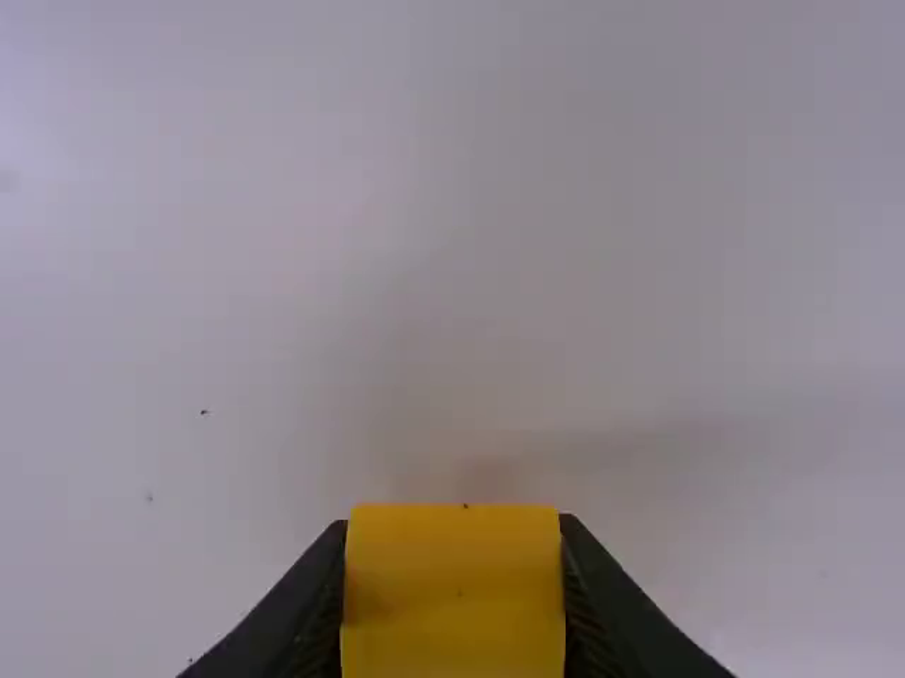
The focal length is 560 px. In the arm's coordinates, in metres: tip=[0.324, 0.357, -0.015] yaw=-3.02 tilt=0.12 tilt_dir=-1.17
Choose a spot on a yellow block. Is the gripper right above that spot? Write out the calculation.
Yellow block: pixel (454, 609)
Spot straight below the gripper: (458, 548)
Gap right in the image ≈ 0.001 m
Gap up in the image ≈ 0.006 m (measured in the arm's xy plane; from this camera angle, the point appears below the landing spot)
Image right, in the arm's axes = (cos(yaw), sin(yaw)) = (cos(-3.02), sin(-3.02)) = (-0.993, -0.121)
Image up, in the arm's axes = (-sin(yaw), cos(yaw)) = (0.121, -0.993)
Move = gap right × image right + gap up × image up = 0.001 × (-0.993, -0.121) + 0.006 × (0.121, -0.993) = (0.000, -0.006) m
Goal = tip + move = (0.324, 0.357) + (0.000, -0.006) = (0.324, 0.351) m
Length of the move = √(0.000² + (-0.006)²) = 0.006 m
Lined up (within 0.02 m)? 0.006 < 0.02, so yes
